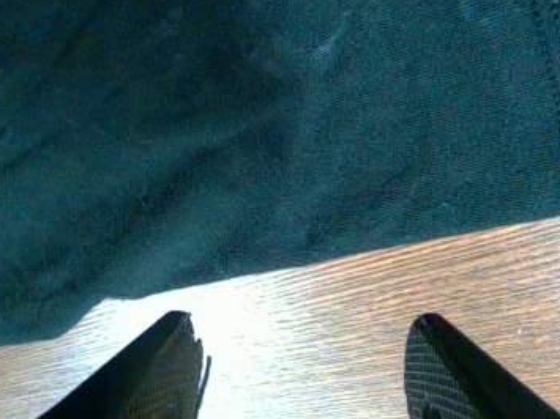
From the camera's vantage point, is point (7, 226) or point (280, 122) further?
point (7, 226)

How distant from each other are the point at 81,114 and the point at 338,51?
0.078 metres

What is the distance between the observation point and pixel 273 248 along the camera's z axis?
0.157 metres

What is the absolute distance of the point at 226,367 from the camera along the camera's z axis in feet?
0.639

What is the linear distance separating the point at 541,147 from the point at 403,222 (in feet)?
0.132

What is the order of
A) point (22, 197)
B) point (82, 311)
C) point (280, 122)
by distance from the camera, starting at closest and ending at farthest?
point (280, 122), point (22, 197), point (82, 311)

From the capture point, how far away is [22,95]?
0.504 feet

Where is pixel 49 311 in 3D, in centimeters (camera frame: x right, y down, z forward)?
(-8.7, 3.9, 19.7)

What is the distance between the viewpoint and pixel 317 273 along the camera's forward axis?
16.1 centimetres

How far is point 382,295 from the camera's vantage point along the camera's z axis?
159mm

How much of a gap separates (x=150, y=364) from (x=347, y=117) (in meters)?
0.082

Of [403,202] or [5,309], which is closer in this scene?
[403,202]

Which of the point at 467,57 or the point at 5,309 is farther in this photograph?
the point at 5,309

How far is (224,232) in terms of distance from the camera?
0.521 ft

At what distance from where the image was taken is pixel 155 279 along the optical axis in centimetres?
17.7

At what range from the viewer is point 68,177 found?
0.163 m

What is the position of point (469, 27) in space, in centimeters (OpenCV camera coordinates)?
(4.3, -4.1, 11.5)

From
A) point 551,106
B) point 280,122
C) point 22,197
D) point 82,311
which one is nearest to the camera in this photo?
point 551,106

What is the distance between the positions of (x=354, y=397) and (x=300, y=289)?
0.052m

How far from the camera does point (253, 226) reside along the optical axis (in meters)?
0.155

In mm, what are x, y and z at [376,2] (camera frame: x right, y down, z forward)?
(22, -48, 118)

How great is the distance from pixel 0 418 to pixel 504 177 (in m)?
0.260

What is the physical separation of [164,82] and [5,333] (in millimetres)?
136
